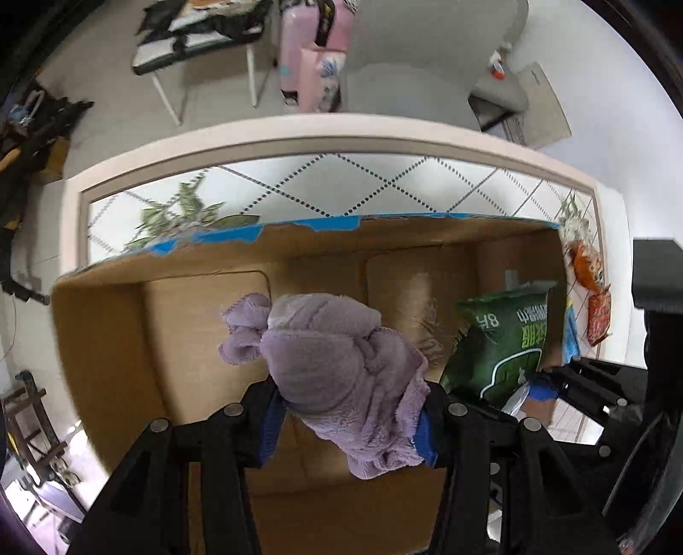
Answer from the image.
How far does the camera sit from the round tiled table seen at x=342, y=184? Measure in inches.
~8.9 inches

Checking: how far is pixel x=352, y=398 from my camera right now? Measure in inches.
~3.6 inches

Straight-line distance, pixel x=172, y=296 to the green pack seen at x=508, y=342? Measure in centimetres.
~24.6 centimetres

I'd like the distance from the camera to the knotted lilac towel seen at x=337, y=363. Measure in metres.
~0.091 metres

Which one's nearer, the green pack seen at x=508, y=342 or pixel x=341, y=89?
the green pack seen at x=508, y=342

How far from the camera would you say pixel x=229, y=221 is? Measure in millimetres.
~209 millimetres

